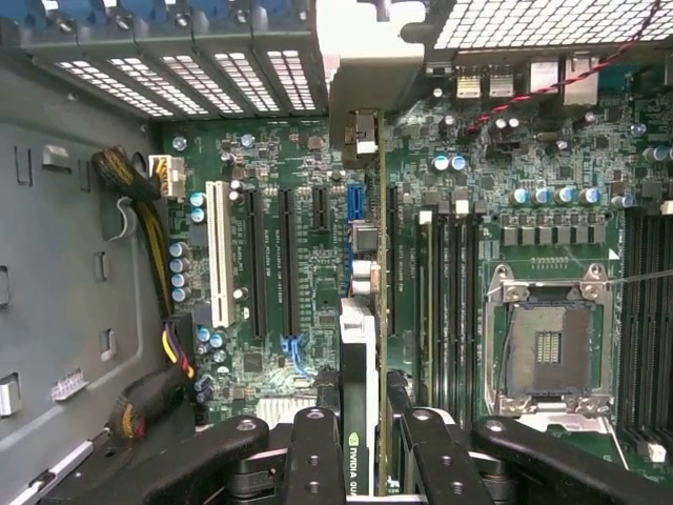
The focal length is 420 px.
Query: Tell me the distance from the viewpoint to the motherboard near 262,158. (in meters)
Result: 0.250 m
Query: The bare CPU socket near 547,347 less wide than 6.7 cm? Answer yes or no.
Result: yes
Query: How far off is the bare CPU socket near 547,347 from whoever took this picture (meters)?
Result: 0.252 m
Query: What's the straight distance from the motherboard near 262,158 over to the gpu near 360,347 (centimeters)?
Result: 15.8 cm
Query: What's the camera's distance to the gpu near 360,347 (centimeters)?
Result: 13.0 cm
